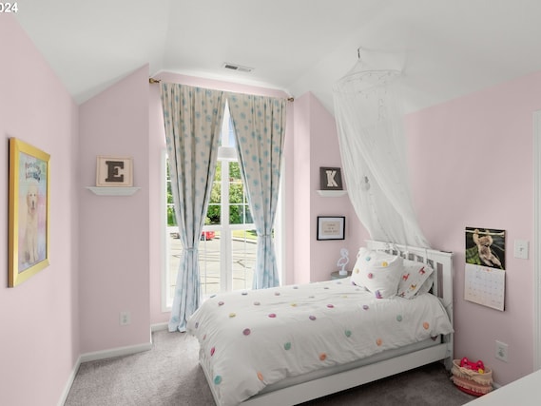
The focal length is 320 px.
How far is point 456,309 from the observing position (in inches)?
111

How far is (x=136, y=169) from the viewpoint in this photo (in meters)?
3.17

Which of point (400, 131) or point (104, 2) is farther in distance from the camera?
point (400, 131)

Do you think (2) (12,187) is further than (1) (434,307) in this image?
No

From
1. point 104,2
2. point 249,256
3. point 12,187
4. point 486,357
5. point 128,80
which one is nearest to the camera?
point 12,187

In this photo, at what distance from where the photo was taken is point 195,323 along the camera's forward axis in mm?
2710

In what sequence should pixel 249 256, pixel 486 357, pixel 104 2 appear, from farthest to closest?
1. pixel 249 256
2. pixel 486 357
3. pixel 104 2

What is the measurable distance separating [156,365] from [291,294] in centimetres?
139

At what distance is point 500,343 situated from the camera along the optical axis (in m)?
2.48

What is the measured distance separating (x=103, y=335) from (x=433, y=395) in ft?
9.62

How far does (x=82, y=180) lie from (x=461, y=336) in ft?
12.2

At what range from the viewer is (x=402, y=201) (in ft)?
9.08

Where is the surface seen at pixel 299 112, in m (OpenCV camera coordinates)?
(0.38, -1.21, 4.28)

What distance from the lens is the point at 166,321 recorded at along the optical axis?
12.5ft

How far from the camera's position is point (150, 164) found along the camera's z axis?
3.74 m

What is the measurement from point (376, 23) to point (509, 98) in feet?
3.87

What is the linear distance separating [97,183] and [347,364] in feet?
8.72

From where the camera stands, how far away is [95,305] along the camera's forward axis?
3.08 m

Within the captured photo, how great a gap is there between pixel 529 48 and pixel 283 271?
338 cm

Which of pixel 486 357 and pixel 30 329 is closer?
pixel 30 329

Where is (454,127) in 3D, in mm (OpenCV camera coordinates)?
(1654, -673, 2829)

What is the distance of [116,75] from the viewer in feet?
9.75

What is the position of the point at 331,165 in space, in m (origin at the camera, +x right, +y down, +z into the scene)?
(0.80, -0.48, 4.16)
